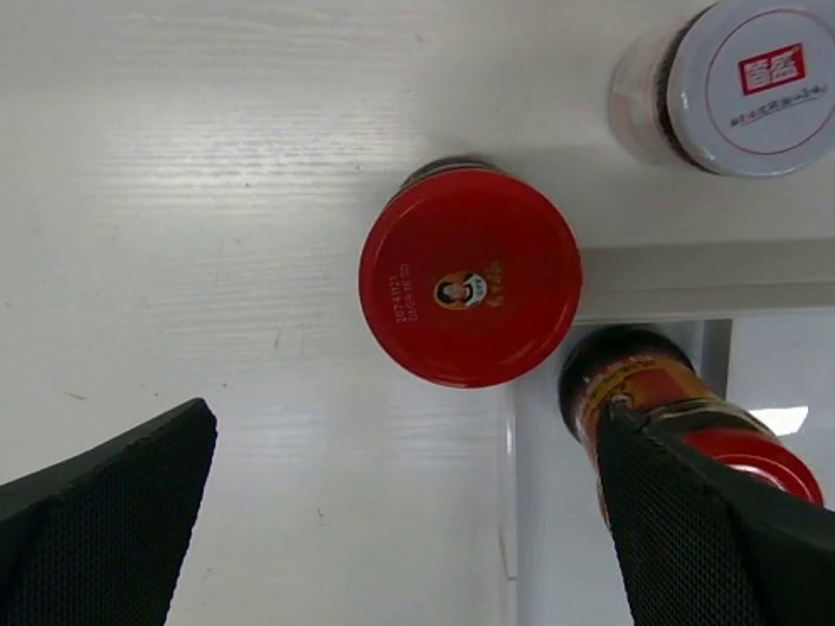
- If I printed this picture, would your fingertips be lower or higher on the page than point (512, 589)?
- higher
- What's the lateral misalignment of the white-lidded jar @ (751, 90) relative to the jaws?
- 110 mm right
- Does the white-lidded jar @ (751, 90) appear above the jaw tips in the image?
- yes
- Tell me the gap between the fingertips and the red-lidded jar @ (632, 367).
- ~157 mm
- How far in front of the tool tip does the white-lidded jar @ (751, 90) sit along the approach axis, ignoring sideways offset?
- ~116 mm
